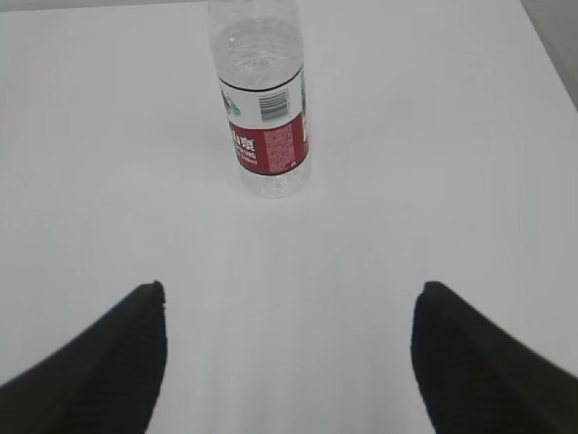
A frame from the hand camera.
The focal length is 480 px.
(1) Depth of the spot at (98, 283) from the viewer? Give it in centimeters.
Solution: About 37.9 cm from the camera.
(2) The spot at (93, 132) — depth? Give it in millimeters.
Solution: Looks like 480 mm.
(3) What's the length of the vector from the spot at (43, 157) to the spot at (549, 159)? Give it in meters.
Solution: ~0.467 m
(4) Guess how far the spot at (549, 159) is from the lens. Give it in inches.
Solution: Estimated at 16.8 in.
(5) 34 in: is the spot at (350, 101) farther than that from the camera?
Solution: Nope
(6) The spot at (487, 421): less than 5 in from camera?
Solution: Yep
